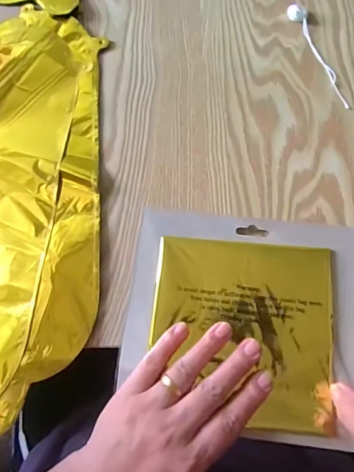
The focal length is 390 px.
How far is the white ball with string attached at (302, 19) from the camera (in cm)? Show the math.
Endpoints: (287, 7), (350, 107)
Actual size: about 12.4 cm
Size in the image = sqrt((350 - 287)^2 + (107 - 7)^2) = 118 px
Depth = focal length * actual size / size in the image = 390 * 12.4 / 118 = 41.0 cm
